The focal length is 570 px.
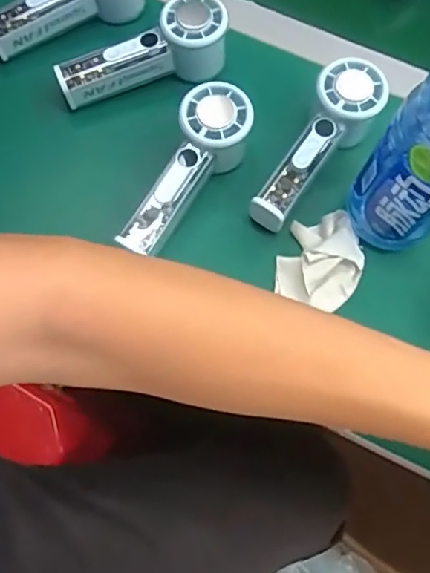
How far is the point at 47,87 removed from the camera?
0.49 m

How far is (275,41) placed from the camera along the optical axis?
540 mm

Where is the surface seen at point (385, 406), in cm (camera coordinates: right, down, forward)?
(8.2, 5.7, 28.7)

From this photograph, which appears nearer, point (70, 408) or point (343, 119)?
point (343, 119)

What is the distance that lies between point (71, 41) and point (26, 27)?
0.05 m

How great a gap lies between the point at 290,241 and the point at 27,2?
1.010ft

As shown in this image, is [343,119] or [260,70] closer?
[343,119]

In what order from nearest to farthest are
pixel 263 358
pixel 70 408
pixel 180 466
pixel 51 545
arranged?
pixel 263 358 < pixel 51 545 < pixel 180 466 < pixel 70 408

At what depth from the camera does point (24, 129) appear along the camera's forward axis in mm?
520

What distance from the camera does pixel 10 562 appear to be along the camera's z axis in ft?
1.58

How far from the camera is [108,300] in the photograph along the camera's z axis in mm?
242

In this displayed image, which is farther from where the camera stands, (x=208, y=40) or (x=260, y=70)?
(x=260, y=70)

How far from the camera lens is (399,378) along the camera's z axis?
0.29 metres

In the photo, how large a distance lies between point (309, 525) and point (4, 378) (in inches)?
15.92

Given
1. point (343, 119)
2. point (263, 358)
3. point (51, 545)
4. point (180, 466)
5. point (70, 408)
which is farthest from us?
point (70, 408)

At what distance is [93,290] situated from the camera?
240 mm

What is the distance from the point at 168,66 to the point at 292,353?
1.048 feet

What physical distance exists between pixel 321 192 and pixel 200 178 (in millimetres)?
110

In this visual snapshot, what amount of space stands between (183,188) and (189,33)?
136 mm

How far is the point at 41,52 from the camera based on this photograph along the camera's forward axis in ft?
1.68

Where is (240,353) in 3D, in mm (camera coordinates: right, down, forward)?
(12, 29, 261)

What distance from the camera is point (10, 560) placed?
48.1cm

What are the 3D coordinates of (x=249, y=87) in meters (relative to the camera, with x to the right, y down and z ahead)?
(0.033, -0.194, 0.539)
